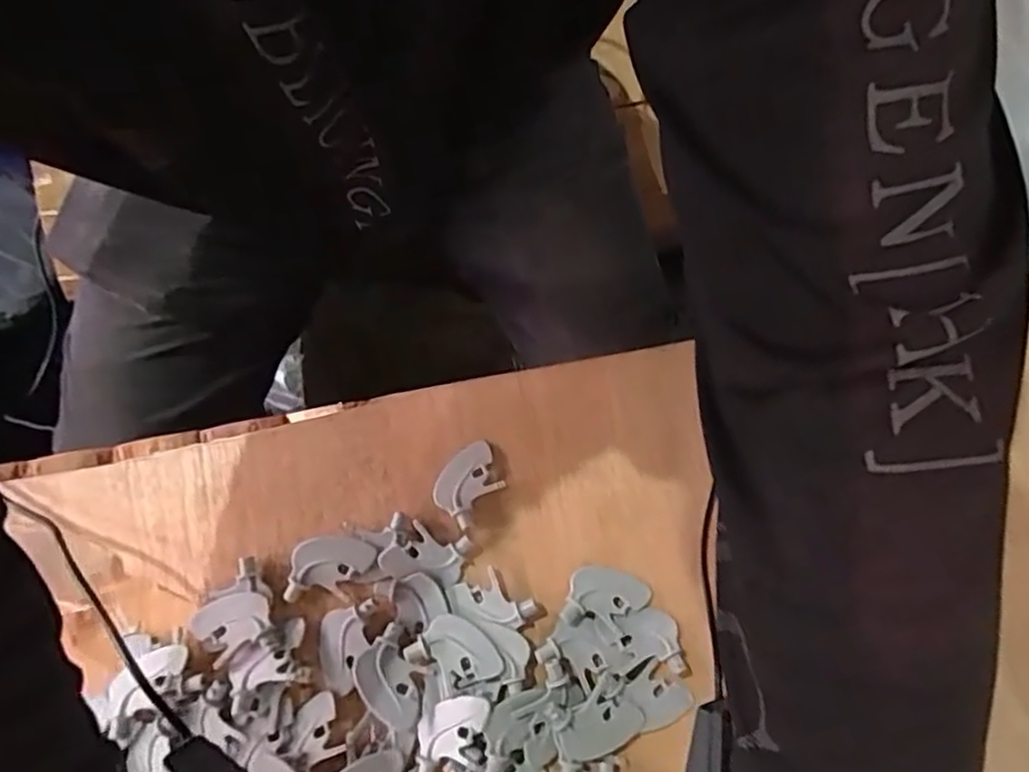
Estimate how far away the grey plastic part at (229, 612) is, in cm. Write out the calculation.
Endpoints: (258, 568), (196, 642)
Real size ~ 5.2 cm
Size in pixels = sqrt((258 - 196)**2 + (642 - 568)**2) = 97 px
Focal length ~ 680 px
Depth = focal length * real size / size in pixels = 680 * 5.2 / 97 = 36.5 cm
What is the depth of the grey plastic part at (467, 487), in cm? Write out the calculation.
Endpoints: (492, 447), (438, 507)
Real size ~ 4.6 cm
Size in pixels = sqrt((492 - 438)**2 + (507 - 447)**2) = 81 px
Depth = focal length * real size / size in pixels = 680 * 4.6 / 81 = 38.6 cm
